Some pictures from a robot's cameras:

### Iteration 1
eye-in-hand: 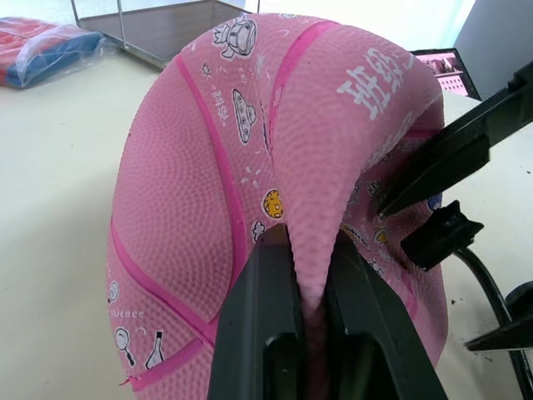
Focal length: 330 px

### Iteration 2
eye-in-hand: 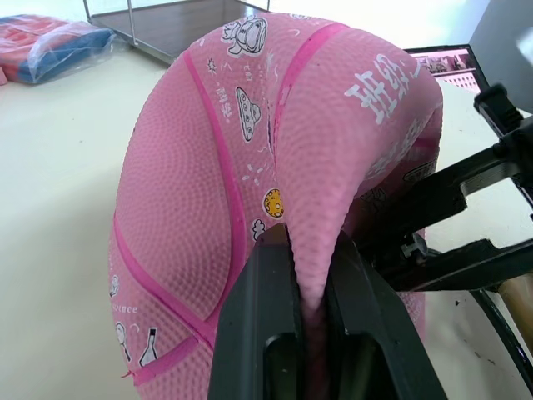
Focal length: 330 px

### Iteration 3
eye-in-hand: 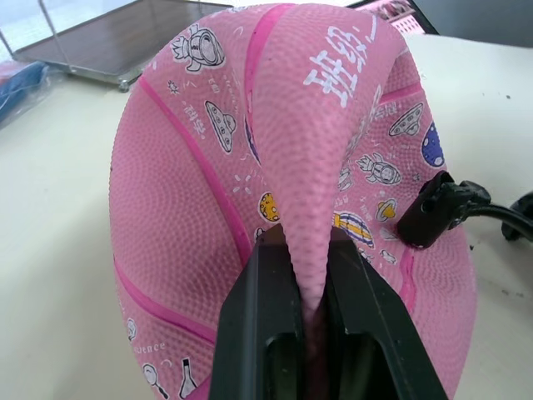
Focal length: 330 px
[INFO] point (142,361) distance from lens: 4.1in
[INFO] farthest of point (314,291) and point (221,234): point (221,234)
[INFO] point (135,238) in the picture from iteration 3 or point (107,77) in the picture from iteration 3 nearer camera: point (135,238) in the picture from iteration 3
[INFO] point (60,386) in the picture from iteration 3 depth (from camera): 6.6in
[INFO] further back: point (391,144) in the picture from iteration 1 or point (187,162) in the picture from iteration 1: point (187,162) in the picture from iteration 1
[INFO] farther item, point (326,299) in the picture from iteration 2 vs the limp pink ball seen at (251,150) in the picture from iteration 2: the limp pink ball seen at (251,150) in the picture from iteration 2
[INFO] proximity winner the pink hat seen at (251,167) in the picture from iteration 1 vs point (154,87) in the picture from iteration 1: the pink hat seen at (251,167) in the picture from iteration 1
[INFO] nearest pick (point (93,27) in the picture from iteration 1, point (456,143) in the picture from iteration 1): point (456,143) in the picture from iteration 1
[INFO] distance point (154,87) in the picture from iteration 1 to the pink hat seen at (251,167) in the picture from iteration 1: 2.3in
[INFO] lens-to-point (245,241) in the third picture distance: 4.1in
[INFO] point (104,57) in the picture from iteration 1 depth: 16.7in
